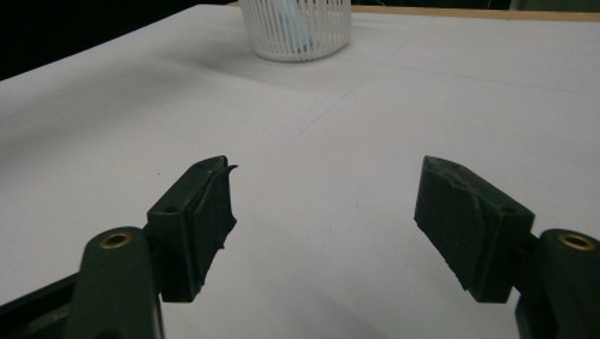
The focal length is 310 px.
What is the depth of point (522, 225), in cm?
6.8
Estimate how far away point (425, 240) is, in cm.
15.7
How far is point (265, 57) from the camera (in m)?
0.358
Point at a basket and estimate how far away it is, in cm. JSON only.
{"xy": [297, 31], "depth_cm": 31.8}
